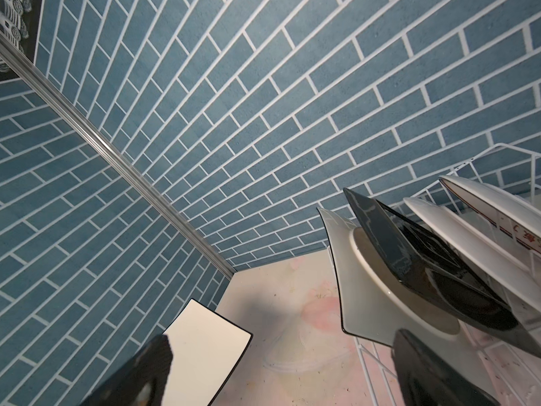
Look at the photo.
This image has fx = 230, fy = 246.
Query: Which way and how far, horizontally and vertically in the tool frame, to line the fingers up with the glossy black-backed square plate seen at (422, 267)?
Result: 14.4 cm to the right and 5.9 cm down.
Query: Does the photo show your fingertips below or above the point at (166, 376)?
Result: Above.
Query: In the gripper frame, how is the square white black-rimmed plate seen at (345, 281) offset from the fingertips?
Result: 7.1 cm to the right, 7.7 cm down and 11.8 cm forward.
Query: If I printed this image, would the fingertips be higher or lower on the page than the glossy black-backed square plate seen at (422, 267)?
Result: Lower.
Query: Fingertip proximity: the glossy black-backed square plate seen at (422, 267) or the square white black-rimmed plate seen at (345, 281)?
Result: The square white black-rimmed plate.
